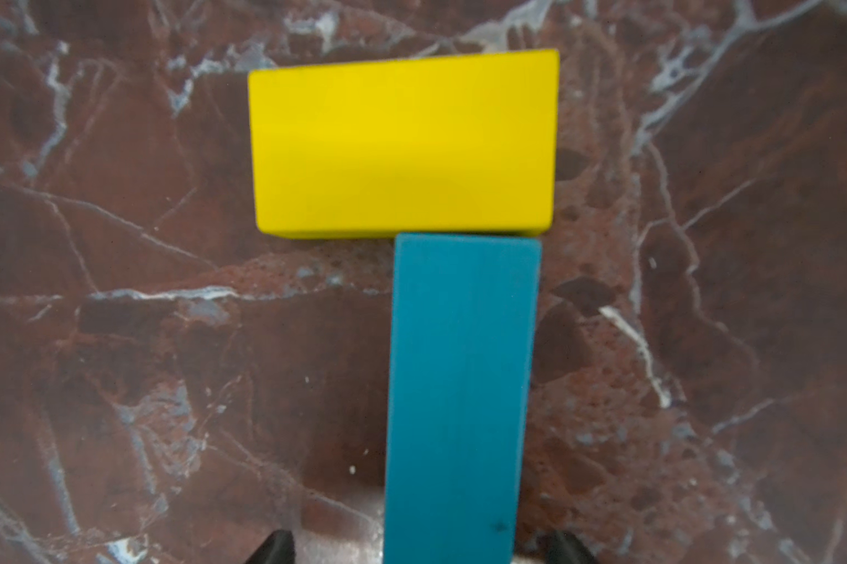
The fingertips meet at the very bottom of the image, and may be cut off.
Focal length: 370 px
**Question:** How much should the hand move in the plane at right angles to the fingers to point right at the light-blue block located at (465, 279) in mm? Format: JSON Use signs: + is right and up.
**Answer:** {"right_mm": 8, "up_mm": 63}

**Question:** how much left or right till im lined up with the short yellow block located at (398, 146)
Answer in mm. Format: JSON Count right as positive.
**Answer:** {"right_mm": -5}

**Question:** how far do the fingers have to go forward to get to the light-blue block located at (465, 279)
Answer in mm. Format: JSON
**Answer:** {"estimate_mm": 9}

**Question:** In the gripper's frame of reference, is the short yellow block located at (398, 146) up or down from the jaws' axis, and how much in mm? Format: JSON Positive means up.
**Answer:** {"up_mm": 86}

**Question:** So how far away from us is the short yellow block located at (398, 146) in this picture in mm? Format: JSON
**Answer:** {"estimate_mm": 72}

